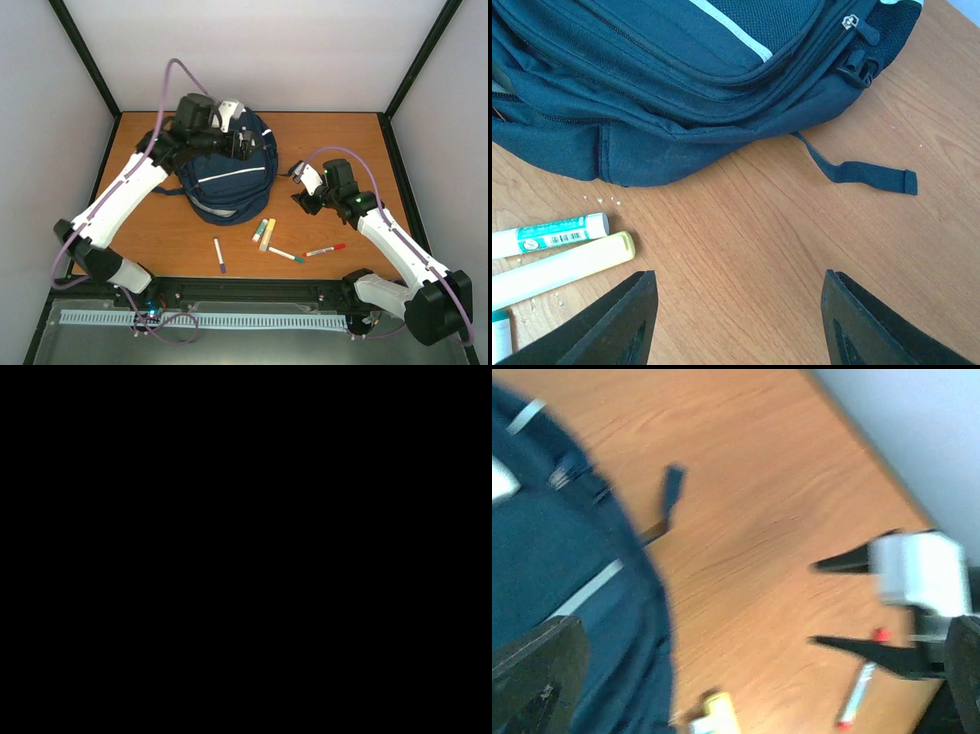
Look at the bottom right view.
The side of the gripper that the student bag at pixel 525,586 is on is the left.
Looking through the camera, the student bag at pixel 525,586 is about 303 mm away.
